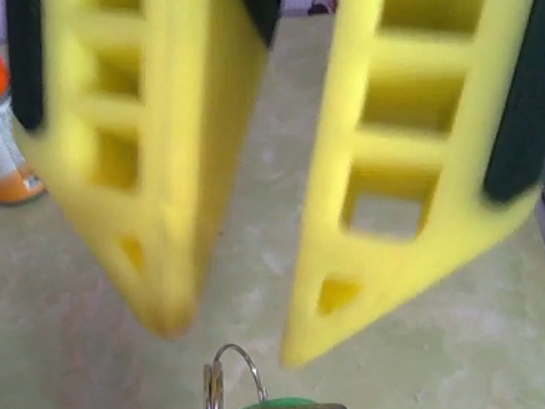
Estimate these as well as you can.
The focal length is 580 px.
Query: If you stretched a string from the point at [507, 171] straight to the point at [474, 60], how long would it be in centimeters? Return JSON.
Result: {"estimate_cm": 1.3}
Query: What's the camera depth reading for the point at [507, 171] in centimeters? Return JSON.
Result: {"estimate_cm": 6.9}
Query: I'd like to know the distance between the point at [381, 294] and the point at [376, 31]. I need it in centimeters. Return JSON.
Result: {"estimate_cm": 3.2}
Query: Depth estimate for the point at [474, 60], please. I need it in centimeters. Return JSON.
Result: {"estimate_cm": 6.7}
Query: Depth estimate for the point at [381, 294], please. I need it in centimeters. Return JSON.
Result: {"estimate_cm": 7.6}
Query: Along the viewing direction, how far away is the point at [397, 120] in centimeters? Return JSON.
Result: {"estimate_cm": 7.8}
